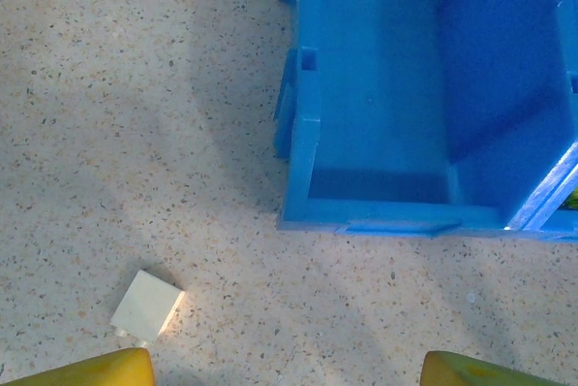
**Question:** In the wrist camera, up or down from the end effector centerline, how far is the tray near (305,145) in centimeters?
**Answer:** 2.6 cm up

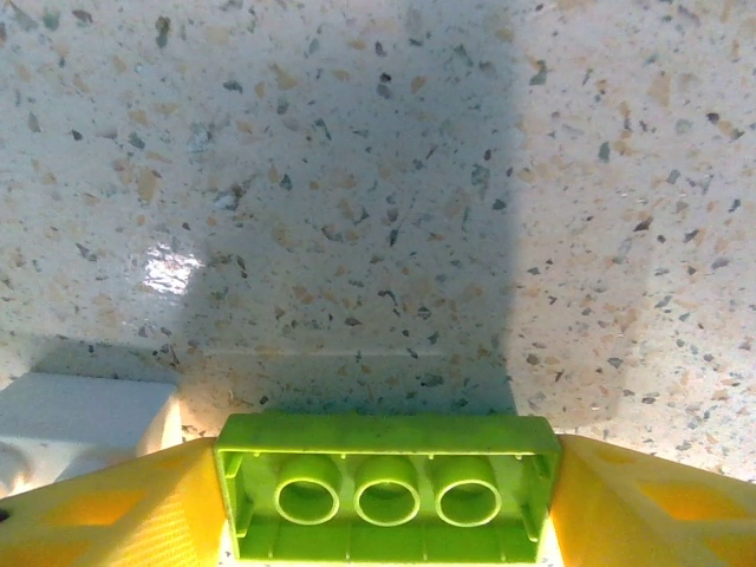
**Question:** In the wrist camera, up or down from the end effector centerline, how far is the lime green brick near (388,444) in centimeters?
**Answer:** 0.8 cm up

